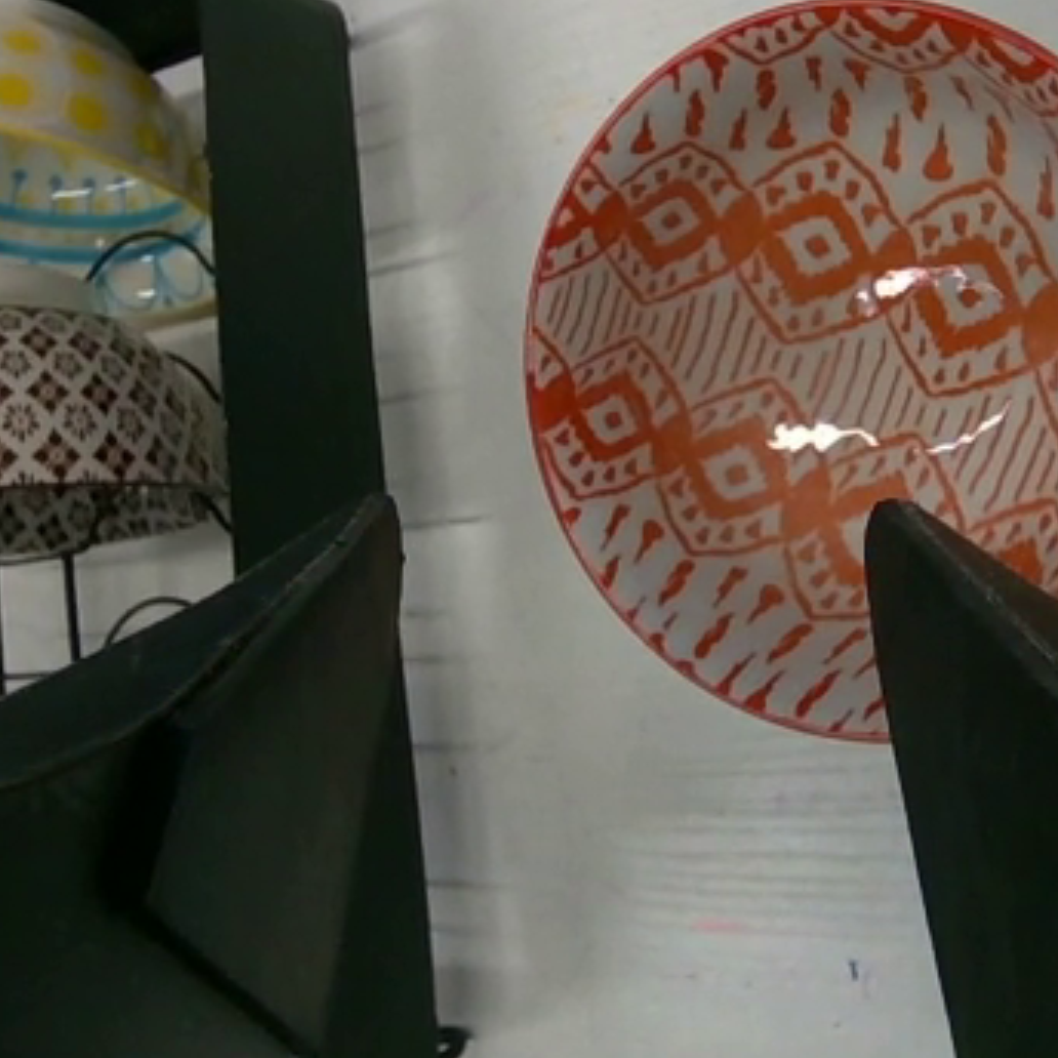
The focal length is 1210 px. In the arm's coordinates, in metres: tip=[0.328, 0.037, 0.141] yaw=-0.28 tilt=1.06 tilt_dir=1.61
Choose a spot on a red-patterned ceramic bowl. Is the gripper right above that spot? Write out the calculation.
Red-patterned ceramic bowl: pixel (868, 256)
Where the gripper would land: (930, 517)
Gap right in the image ≈ 0.000 m
Gap up in the image ≈ 0.049 m
Image right, in the arm's axes = (cos(yaw), sin(yaw)) = (cos(-0.28), sin(-0.28)) = (0.961, -0.276)
Image up, in the arm's axes = (-sin(yaw), cos(yaw)) = (0.276, 0.961)
Move = gap right × image right + gap up × image up = 0.000 × (0.961, -0.276) + 0.049 × (0.276, 0.961) = (0.014, 0.047) m
Target = tip + move = (0.328, 0.037) + (0.014, 0.047) = (0.342, 0.084) m
Distance to move = √(0.014² + 0.047²) = 0.049 m
Lined up (within 0.02 m)? 0.049 ≥ 0.02, so no
